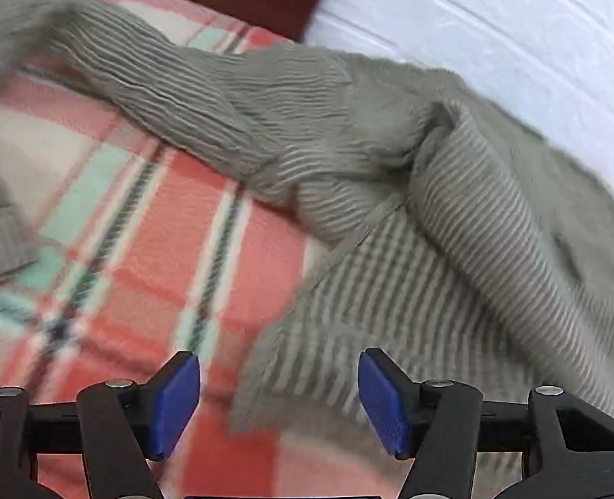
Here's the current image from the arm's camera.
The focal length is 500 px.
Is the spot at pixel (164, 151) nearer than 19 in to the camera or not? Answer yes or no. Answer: Yes
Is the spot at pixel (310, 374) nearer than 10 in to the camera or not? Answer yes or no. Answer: Yes
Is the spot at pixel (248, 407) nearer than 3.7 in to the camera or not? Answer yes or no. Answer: No
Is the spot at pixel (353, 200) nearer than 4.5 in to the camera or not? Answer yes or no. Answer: No
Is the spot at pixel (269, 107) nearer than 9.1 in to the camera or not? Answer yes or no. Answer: No
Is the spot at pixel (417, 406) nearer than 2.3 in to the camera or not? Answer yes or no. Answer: No
